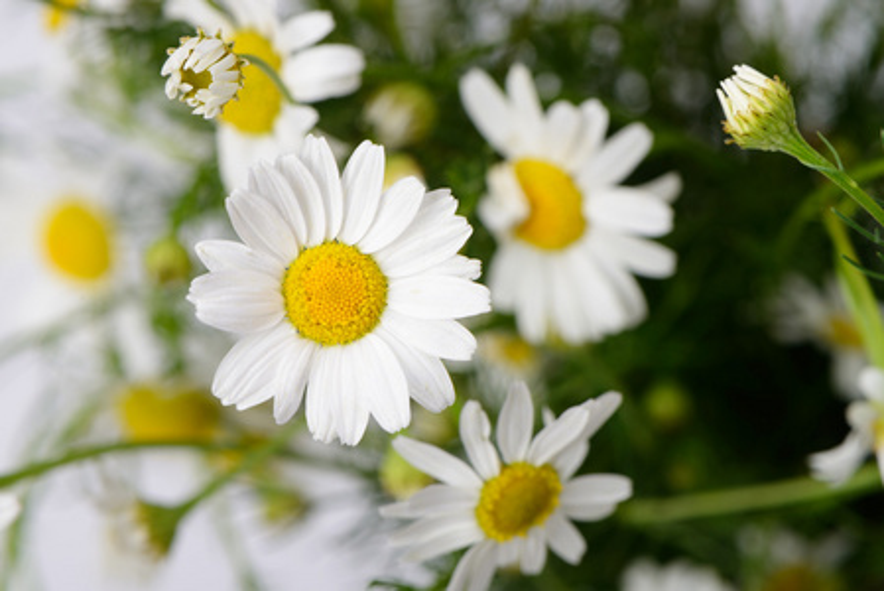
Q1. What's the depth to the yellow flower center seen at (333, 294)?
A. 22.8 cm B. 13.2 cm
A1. B. 13.2 cm

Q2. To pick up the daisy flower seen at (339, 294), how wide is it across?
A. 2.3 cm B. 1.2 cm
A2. A. 2.3 cm

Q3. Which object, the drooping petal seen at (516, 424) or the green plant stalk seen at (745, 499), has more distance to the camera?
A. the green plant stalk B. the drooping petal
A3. A. the green plant stalk

